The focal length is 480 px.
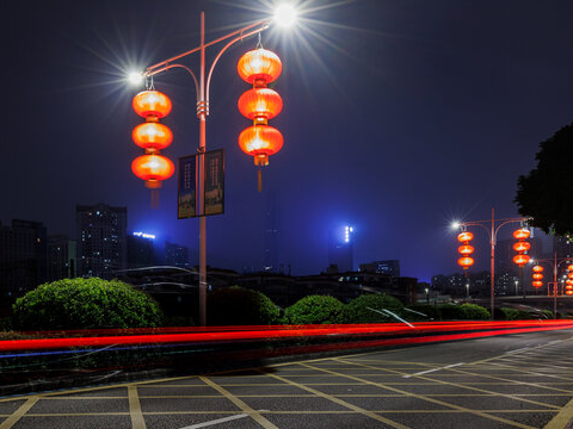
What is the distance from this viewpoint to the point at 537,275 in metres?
44.8

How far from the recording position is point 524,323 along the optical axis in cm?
4206

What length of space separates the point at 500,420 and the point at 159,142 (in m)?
9.24

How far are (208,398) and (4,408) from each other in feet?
10.3

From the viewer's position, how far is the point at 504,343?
22.8 meters

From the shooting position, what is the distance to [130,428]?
20.2ft

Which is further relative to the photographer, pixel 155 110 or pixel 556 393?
pixel 155 110

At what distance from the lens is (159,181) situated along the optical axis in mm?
12059

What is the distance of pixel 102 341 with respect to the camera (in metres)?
9.50

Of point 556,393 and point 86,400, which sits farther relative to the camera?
point 556,393

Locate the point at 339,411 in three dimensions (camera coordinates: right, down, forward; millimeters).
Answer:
(798, 3001, 7387)

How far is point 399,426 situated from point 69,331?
659 cm

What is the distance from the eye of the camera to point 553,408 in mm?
8029

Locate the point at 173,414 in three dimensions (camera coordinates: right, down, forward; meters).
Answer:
(-1.66, 2.93, 6.96)

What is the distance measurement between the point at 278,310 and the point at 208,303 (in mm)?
2426

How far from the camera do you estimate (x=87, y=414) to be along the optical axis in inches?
269

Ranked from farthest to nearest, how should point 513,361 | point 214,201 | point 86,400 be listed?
point 513,361 > point 214,201 > point 86,400

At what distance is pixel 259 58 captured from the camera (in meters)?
11.6

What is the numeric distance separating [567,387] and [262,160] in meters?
8.13

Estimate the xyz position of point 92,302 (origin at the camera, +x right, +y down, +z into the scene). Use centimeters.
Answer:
(-417, 188, 1010)

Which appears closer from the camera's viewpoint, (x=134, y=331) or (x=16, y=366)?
(x=16, y=366)

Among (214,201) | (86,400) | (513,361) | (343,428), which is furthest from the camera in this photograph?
(513,361)

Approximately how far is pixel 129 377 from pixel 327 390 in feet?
13.1
